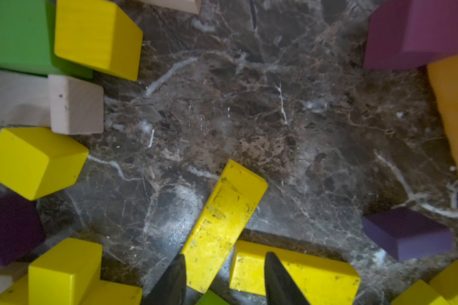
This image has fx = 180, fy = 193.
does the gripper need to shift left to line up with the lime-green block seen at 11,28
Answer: yep
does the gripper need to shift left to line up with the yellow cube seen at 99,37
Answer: yep
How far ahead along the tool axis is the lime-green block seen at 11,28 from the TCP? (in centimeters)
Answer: 4.5 centimeters
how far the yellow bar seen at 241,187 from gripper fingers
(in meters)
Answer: 0.043 meters
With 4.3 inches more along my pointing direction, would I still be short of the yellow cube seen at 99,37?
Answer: nope
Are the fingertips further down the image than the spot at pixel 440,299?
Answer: nope
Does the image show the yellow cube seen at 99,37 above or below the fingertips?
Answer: above
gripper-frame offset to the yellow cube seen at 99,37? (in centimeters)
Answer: left: 6.4 centimeters / up: 9.9 centimeters / forward: 4.4 centimeters
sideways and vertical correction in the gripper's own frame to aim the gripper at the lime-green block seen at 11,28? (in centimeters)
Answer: left: 10.8 centimeters / up: 10.2 centimeters
